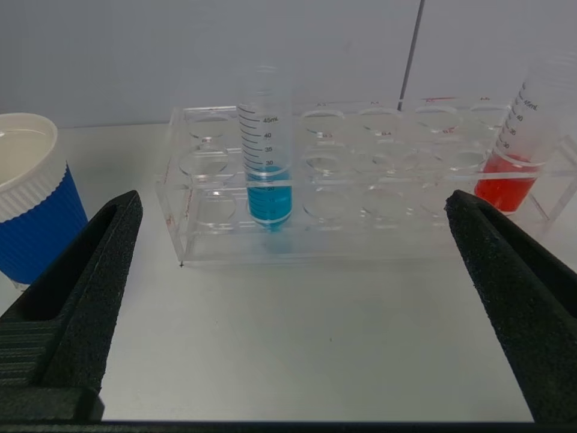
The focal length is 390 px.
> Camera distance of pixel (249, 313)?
0.251 metres.
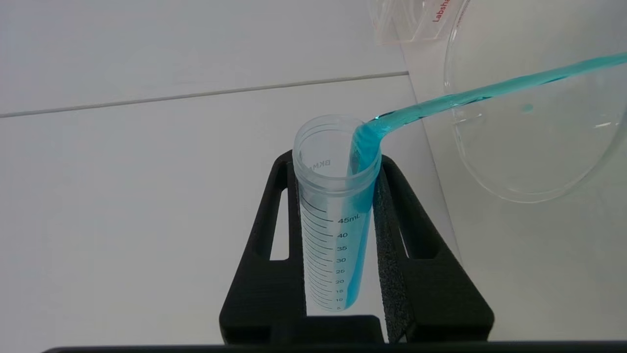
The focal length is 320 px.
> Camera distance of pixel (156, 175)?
0.377 metres.
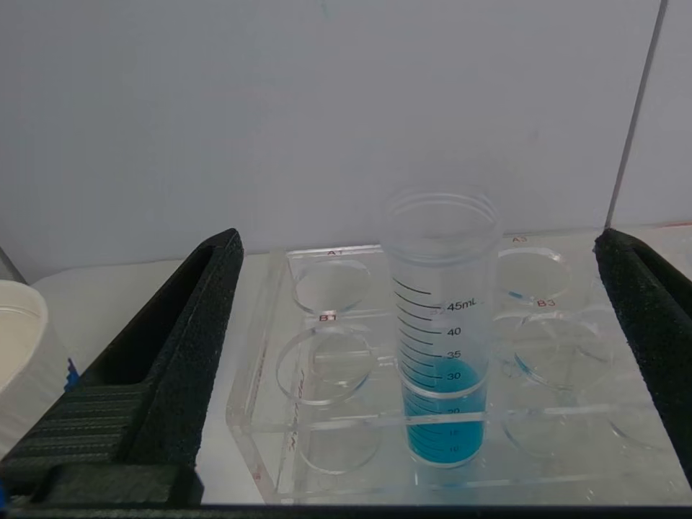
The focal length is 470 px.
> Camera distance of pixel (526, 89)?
0.248 metres.
